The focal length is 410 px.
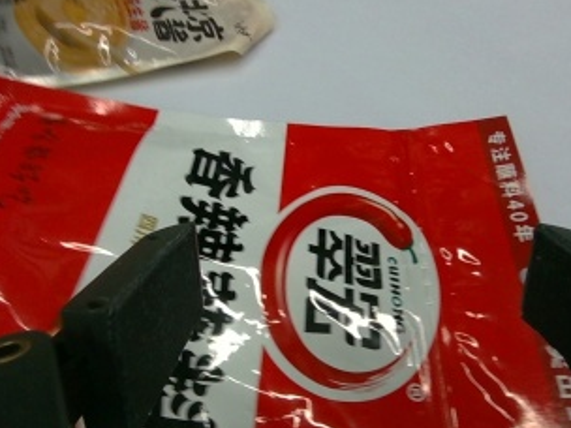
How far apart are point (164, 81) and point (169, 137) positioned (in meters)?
0.048

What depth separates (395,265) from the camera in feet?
0.481

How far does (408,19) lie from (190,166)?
0.179m

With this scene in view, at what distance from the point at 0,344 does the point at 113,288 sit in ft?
0.054

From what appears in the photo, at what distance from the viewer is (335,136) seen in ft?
0.615

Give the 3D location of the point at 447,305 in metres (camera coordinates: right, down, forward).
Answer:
(0.056, 0.031, 0.135)

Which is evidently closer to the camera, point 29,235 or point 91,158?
point 29,235

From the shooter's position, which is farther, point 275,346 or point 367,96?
point 367,96

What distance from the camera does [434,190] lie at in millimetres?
165

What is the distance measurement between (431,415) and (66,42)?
21.9 centimetres

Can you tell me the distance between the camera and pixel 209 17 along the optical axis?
22.7 centimetres

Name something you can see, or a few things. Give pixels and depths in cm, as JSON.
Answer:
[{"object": "red-and-white pouch", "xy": [342, 293], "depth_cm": 14.0}]

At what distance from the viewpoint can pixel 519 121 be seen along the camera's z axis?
202mm

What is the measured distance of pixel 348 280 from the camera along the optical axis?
0.471ft

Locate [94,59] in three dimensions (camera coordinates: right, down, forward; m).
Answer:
(-0.089, -0.073, 0.203)

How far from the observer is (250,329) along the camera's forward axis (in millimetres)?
133

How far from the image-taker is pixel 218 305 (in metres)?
0.137
